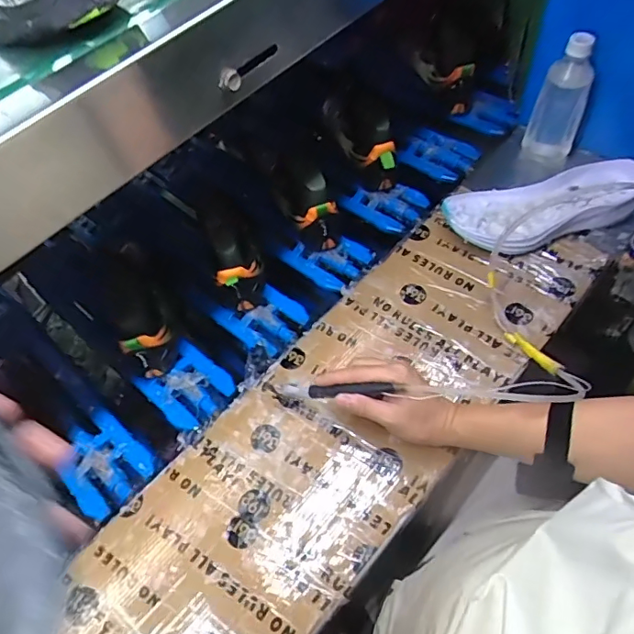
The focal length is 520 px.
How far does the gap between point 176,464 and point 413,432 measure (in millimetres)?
270

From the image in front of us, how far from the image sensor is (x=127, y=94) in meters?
0.823

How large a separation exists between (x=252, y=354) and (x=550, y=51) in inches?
23.33

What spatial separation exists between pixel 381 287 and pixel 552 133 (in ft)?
1.252

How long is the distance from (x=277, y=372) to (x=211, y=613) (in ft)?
0.887

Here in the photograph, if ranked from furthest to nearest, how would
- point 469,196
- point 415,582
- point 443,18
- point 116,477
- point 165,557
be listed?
1. point 443,18
2. point 469,196
3. point 116,477
4. point 165,557
5. point 415,582

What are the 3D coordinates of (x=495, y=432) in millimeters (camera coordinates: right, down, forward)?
(180, 117, 524)

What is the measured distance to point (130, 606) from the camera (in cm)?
52.1

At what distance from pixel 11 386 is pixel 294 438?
375 millimetres

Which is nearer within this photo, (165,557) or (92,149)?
(165,557)

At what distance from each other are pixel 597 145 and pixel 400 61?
391 mm

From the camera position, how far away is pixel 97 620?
515 mm

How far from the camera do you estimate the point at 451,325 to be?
2.192ft

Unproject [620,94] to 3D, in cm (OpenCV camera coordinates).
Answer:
(44.3, -32.4, 76.4)

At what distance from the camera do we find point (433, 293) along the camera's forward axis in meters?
0.697

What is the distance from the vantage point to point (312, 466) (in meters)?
0.580

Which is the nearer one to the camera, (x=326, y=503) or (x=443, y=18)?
(x=326, y=503)

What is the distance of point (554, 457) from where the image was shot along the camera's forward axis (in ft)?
1.662

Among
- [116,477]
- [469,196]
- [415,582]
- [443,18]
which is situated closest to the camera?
[415,582]

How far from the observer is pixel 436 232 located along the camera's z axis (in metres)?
0.754

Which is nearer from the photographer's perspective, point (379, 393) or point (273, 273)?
point (379, 393)

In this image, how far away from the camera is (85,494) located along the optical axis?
61.9 cm

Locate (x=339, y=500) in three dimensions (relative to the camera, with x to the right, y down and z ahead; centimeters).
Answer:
(2.5, 19.8, 55.8)
